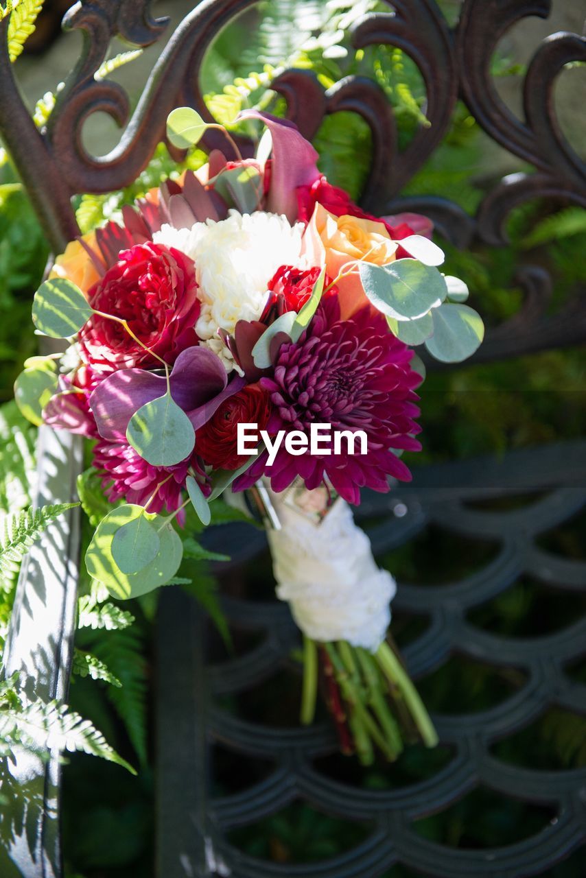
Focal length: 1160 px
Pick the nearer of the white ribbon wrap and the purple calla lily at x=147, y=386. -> the purple calla lily
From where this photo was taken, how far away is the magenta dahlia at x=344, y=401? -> 69.4 centimeters
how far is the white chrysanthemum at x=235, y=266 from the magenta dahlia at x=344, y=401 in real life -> 10.4 centimeters
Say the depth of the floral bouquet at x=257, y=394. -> 70.1 centimeters
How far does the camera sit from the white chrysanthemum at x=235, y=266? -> 69.7 centimeters
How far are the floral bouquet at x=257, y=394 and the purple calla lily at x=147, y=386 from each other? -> 6.6 centimeters
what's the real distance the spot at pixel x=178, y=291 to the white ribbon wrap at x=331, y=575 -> 27.0 centimeters
